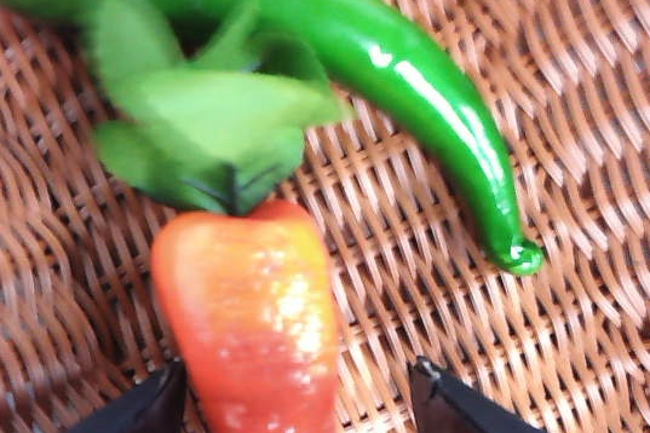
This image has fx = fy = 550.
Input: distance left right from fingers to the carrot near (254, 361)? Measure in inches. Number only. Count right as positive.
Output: -0.4
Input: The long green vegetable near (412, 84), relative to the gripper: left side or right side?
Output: right
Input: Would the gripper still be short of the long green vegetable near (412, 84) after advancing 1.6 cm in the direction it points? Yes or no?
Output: Yes
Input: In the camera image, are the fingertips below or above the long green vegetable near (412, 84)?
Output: Below
